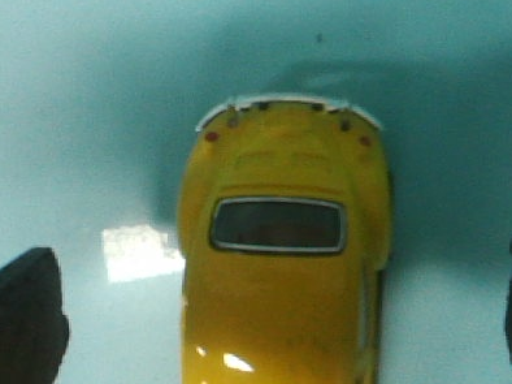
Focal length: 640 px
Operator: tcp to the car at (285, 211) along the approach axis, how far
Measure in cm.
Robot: 0.5 cm
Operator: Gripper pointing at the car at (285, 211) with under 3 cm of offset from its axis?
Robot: yes
